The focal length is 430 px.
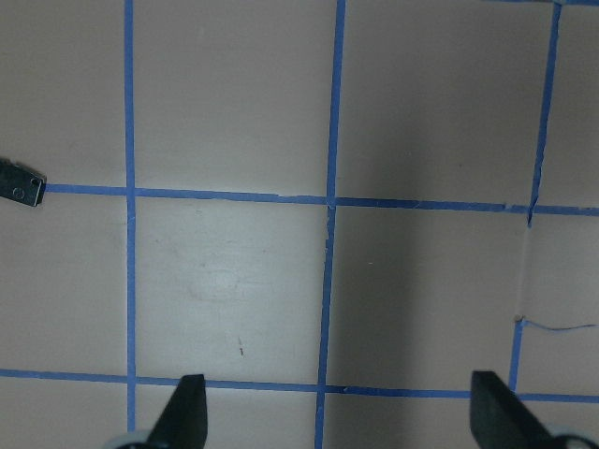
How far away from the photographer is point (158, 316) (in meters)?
0.539

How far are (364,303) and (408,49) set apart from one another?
0.303m

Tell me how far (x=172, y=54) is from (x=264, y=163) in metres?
0.161

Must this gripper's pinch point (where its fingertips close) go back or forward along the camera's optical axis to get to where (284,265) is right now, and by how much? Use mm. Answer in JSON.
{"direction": "forward", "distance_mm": 369}

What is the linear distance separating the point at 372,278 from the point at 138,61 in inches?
14.73

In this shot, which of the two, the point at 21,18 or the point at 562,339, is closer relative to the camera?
the point at 21,18

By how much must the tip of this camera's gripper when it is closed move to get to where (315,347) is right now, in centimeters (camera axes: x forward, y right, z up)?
(38.3, 0.5, -9.4)

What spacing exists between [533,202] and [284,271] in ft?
1.011

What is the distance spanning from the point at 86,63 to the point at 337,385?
0.490 meters

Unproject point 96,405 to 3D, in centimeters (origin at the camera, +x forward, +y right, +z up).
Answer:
(55.5, -26.3, -23.0)

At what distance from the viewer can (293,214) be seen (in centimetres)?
52.1

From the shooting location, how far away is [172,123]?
0.507m

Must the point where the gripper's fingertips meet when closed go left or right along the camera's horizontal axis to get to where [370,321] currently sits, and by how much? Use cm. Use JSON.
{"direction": "right", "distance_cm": 7.2}

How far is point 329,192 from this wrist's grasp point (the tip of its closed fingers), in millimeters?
370

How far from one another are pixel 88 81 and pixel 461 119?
0.434 meters

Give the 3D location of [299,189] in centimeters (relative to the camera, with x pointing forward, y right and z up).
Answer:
(51.7, -0.2, 4.4)

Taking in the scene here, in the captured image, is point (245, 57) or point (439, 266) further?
point (439, 266)

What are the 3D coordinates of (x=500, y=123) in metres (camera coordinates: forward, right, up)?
(0.505, 0.231, 0.120)

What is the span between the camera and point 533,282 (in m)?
0.531

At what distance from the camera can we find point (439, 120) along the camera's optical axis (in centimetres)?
50.5

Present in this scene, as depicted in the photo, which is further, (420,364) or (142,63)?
(420,364)

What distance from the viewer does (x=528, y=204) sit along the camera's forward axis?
1.698ft

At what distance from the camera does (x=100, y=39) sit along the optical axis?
49.4 cm

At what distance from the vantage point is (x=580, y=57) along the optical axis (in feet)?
1.621

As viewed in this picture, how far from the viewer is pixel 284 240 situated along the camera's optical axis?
525 mm
